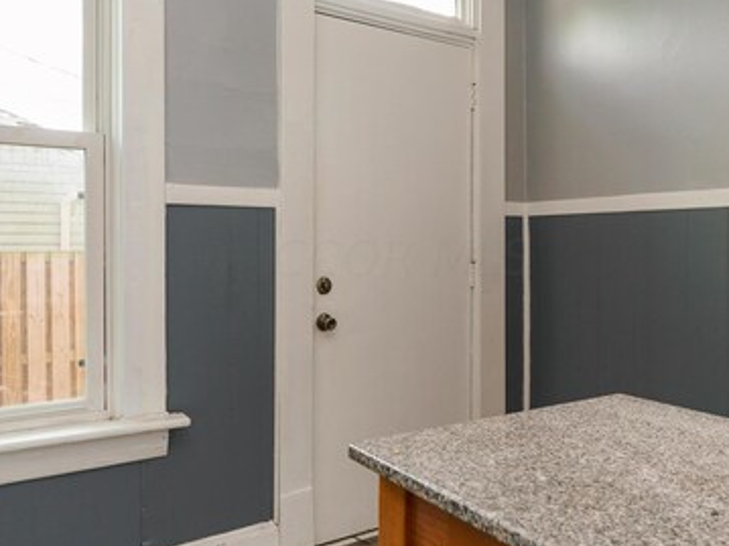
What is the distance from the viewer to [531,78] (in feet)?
9.89

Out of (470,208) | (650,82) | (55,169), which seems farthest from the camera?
(470,208)

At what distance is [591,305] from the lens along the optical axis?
8.91 feet

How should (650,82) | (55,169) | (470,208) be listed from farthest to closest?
(470,208) → (650,82) → (55,169)

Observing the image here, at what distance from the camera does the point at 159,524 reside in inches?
86.6

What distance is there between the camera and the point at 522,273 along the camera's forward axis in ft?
10.0

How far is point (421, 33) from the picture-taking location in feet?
8.93

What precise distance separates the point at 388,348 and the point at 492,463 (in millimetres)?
1745

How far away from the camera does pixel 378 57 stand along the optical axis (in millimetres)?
2620

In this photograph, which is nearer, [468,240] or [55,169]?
[55,169]

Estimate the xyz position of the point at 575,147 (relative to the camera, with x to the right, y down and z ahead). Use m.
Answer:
(0.93, -0.56, 2.80)

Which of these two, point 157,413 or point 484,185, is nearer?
point 157,413

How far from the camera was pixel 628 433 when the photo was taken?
1.09m

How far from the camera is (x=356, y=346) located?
2606 mm

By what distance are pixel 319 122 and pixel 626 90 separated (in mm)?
1245

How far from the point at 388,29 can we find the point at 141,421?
1.76 metres

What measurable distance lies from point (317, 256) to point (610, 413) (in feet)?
4.80

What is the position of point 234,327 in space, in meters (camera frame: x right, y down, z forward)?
(-0.45, 0.19, 2.31)

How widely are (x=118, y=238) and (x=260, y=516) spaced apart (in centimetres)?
110

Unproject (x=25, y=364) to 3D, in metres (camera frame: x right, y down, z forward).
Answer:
(-1.02, 0.28, 2.05)

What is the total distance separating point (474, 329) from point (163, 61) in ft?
5.52

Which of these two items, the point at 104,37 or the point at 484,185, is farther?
the point at 484,185

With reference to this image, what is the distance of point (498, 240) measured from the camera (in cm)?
296
